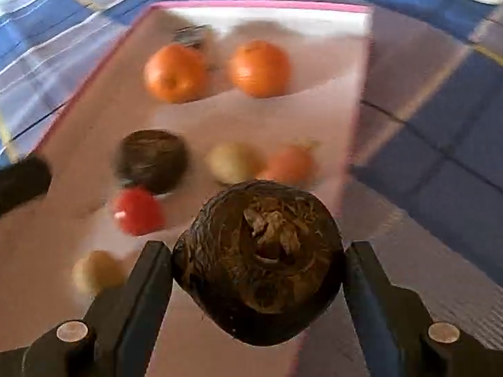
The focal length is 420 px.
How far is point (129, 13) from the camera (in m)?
0.419
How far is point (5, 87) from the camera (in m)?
0.363
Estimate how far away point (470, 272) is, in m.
0.184
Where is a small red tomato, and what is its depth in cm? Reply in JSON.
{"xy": [137, 214], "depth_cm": 21.0}
